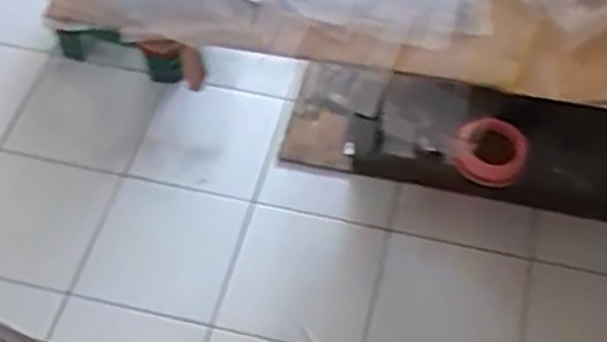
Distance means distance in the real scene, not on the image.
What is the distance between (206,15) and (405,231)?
101.9 cm

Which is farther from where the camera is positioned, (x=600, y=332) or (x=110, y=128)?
(x=110, y=128)

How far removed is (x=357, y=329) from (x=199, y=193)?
467 mm

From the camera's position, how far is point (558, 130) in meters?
1.739

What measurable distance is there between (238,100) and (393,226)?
485 mm

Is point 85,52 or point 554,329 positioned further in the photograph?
point 85,52

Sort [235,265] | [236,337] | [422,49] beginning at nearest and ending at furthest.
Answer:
[422,49], [236,337], [235,265]

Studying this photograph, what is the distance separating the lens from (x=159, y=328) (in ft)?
5.455

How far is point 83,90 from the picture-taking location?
207.2cm

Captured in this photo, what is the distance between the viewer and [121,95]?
2043 mm

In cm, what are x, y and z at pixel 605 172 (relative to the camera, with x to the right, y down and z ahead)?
(65.1, 0.4, 174.8)

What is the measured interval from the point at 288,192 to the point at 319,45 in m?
1.021

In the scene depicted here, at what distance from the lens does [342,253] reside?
178.9cm

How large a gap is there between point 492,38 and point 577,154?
0.996m

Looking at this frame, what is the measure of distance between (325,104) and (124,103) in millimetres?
514

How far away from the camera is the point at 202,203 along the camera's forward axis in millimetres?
1854

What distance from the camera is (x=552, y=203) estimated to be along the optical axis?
1816mm

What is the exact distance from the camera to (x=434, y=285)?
1.732 metres

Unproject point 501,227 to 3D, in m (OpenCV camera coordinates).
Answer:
(0.430, 0.124, 1.768)

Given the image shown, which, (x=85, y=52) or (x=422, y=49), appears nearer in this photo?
(x=422, y=49)

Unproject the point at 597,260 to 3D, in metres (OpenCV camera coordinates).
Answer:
(0.628, 0.192, 1.730)

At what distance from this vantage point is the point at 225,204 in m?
1.840

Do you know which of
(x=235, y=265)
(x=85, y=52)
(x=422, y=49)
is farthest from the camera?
(x=85, y=52)
